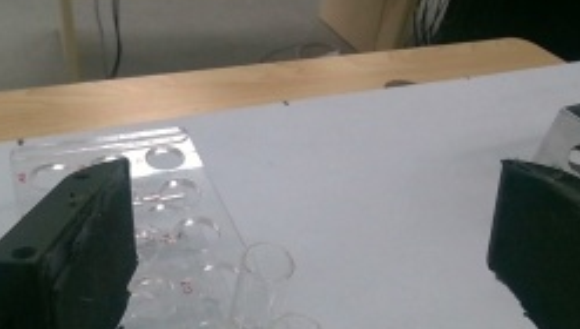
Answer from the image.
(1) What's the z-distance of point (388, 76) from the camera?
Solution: Somewhere near 53.0 cm.
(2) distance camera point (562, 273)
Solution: It's about 8.4 cm away.
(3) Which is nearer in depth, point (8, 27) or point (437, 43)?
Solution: That would be point (437, 43).
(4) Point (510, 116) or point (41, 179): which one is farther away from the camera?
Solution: Point (510, 116), by depth.
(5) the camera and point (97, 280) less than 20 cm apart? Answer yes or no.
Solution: yes
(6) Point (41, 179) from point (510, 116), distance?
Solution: I get 39.1 cm.
